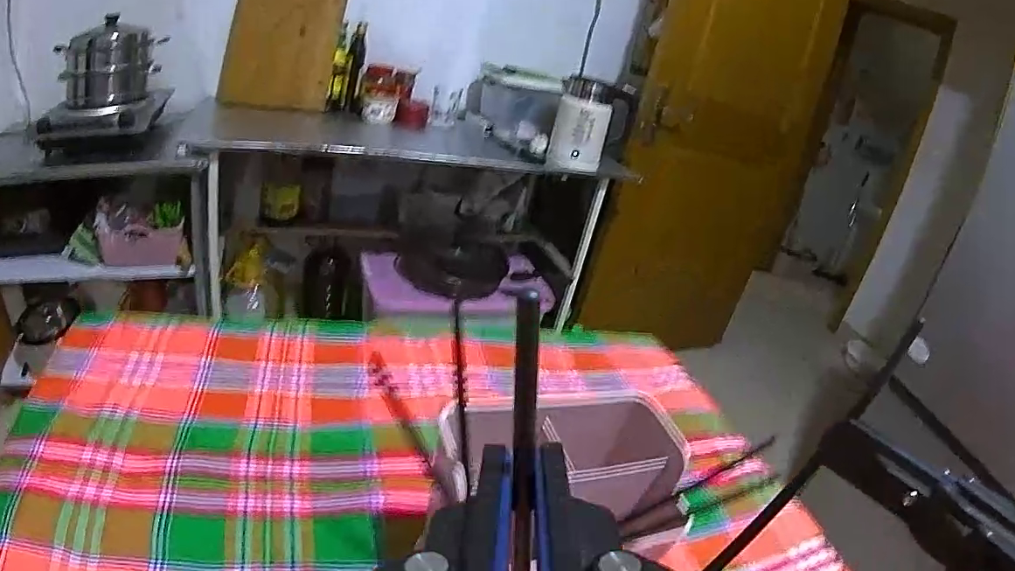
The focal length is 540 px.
Operator: need width of the kettle
Answer in m.
Robot: 0.14
Operator: How far is the yellow door from me, looking through this camera? Answer in m.
Robot: 1.53
Operator: Checking: how far is the kettle from my camera right now? Answer in m.
Robot: 1.31
Operator: Who is nearer to the camera, the steamer pot or the bright plaid cloth?
Robot: bright plaid cloth
Operator: Depth reading at the steel counter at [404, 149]? Answer in m.
Robot: 1.20
